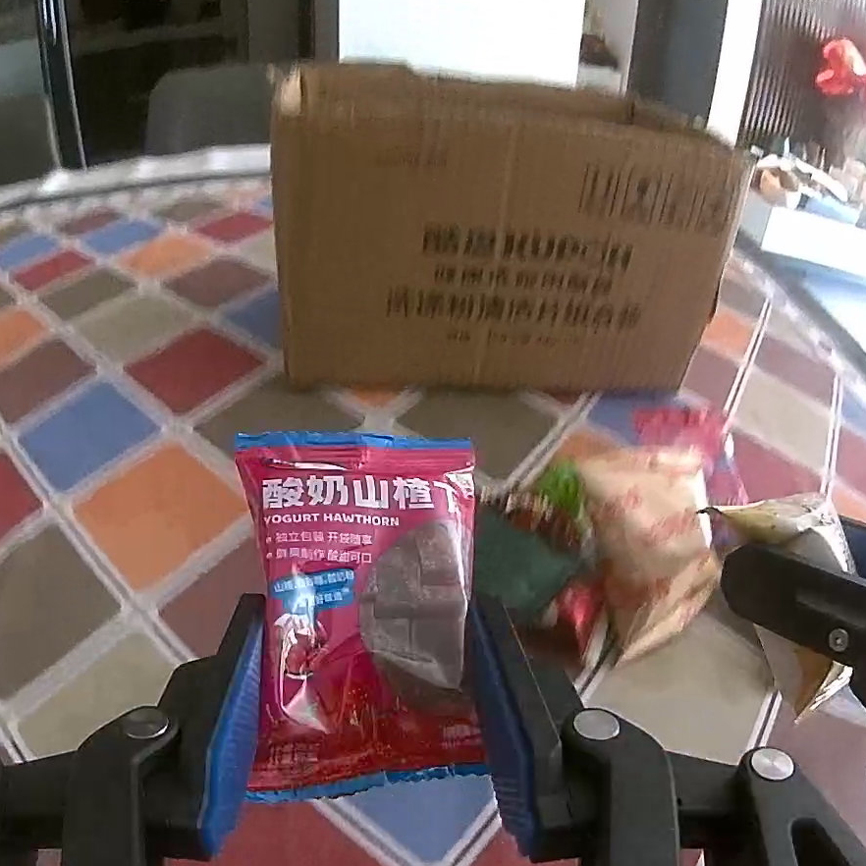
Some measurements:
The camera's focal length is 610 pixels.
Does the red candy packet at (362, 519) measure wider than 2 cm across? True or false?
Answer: True.
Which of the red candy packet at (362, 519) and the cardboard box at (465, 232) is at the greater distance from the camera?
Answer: cardboard box
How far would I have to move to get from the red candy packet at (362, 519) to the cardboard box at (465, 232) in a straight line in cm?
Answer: 18.3
